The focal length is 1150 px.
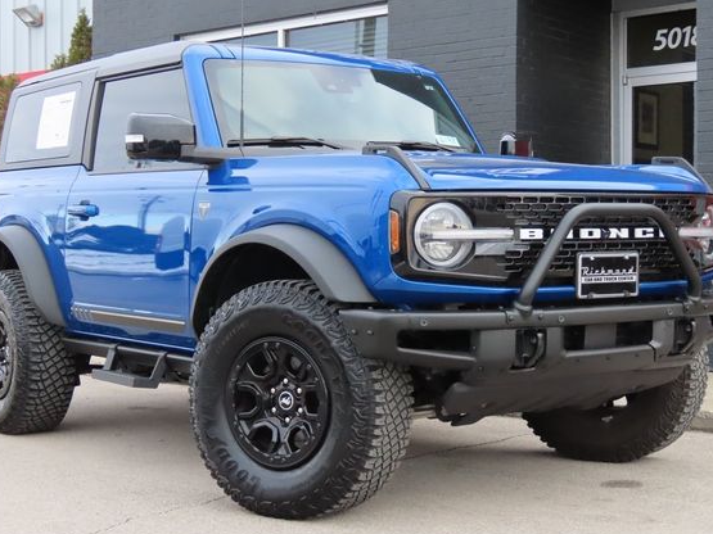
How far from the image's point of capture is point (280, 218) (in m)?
4.82

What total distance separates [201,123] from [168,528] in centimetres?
194

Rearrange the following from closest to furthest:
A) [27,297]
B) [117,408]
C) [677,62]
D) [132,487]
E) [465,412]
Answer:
[465,412] < [132,487] < [27,297] < [117,408] < [677,62]

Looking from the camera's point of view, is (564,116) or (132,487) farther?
(564,116)

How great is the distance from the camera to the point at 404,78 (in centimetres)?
633

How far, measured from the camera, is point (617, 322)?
4640mm

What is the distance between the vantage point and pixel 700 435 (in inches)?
277

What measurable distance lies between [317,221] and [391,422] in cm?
86

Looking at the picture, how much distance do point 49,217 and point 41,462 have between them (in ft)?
4.51

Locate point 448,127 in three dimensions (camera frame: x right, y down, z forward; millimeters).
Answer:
(499, -752, 6211)

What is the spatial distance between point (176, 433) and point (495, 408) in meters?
2.91

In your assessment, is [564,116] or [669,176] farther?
[564,116]

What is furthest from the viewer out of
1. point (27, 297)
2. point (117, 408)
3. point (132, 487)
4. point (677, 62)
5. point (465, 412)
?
point (677, 62)

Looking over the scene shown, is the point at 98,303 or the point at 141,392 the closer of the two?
the point at 98,303

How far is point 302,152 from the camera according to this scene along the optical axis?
211 inches

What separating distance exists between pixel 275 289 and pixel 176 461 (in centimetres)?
176

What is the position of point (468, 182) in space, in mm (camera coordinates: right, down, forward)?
(429, -323, 4418)

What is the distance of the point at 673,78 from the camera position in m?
10.9

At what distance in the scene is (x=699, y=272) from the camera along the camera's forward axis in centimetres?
509

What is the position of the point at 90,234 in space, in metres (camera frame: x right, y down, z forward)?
(-1.40, -0.17, 6.06)

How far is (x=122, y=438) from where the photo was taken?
6799 mm

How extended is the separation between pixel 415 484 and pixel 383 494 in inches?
11.5

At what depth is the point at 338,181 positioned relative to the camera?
182 inches
